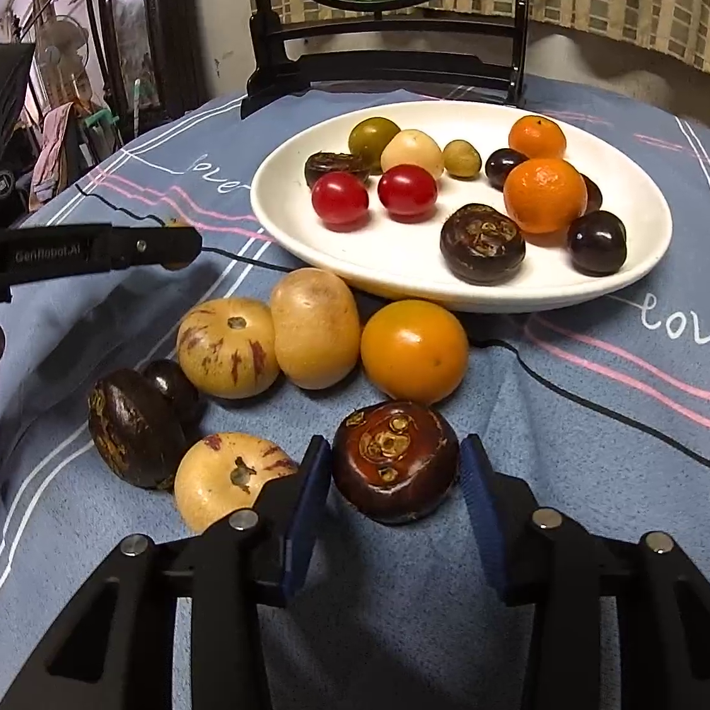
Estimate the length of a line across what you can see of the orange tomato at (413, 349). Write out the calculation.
Physical size ≈ 3.8 cm
Endpoints: (361, 339), (468, 361)
Size in pixels = √((468 - 361)² + (361 - 339)²) = 109 px
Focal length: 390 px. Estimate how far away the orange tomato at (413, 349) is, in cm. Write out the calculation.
Depth = focal length × physical size / size in pixels = 390 × 3.8 / 109 = 13.6 cm
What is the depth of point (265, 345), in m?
0.14
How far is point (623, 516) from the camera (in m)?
0.11
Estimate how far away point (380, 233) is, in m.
0.21
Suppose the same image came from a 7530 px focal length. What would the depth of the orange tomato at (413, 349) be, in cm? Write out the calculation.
Depth = focal length × physical size / size in pixels = 7530 × 3.8 / 109 = 262.5 cm
